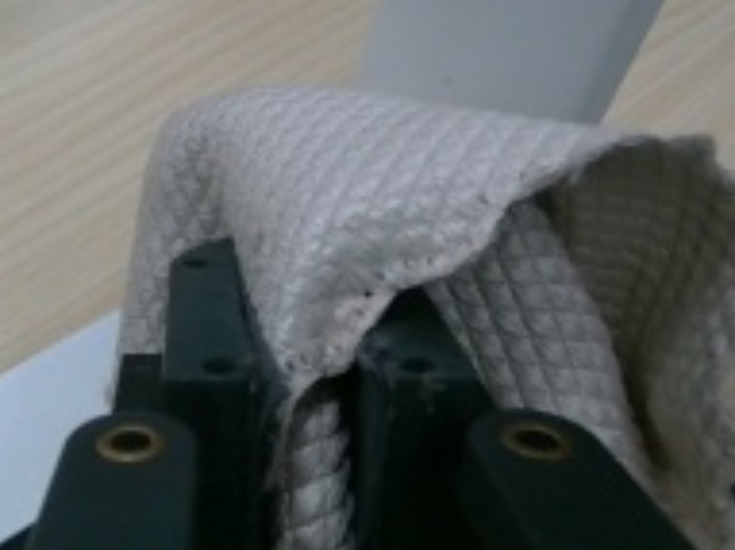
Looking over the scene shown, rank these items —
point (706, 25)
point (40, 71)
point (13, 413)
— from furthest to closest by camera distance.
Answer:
point (706, 25), point (40, 71), point (13, 413)

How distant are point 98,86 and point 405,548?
8.27 inches

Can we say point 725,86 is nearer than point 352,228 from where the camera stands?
No

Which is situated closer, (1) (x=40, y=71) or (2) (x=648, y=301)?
(2) (x=648, y=301)

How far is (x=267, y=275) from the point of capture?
0.092 m

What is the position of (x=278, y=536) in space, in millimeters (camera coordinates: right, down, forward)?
(-9, 26, 82)

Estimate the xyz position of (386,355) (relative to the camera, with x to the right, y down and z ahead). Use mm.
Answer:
(1, 8, 81)

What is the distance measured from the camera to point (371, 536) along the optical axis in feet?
0.270

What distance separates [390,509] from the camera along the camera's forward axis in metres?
0.081

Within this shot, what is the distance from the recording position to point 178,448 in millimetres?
67

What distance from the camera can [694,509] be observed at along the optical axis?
0.107 m

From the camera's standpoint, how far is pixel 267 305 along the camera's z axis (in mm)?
90

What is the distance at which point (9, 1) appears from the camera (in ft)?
0.924

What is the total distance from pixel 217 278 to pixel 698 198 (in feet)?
0.185

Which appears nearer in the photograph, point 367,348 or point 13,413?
point 367,348

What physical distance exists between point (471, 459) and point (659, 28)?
0.253m

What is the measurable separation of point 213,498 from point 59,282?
13.7 centimetres

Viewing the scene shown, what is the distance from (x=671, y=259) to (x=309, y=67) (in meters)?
0.177

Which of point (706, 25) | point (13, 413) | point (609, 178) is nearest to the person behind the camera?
point (609, 178)

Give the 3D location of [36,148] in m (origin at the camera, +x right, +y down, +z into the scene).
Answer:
(-0.097, -0.037, 0.231)

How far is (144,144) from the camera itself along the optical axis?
0.773 feet

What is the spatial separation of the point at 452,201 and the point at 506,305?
23 mm

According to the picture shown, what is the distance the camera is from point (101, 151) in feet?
0.761
